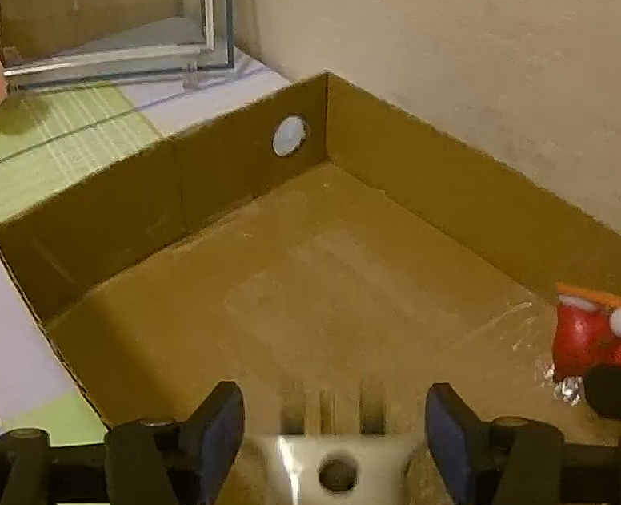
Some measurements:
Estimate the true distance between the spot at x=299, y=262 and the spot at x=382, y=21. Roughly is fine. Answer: 0.17 m.
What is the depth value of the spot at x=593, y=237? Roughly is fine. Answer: 0.26 m.
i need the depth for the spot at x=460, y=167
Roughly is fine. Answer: 0.30 m.
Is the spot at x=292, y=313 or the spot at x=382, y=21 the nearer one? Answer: The spot at x=292, y=313.
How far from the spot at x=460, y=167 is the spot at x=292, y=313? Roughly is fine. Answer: 0.11 m.
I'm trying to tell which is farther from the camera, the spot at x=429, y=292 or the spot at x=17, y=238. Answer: The spot at x=429, y=292.
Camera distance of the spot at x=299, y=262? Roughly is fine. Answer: 0.31 m.
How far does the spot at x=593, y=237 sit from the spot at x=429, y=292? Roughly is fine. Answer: 0.09 m.
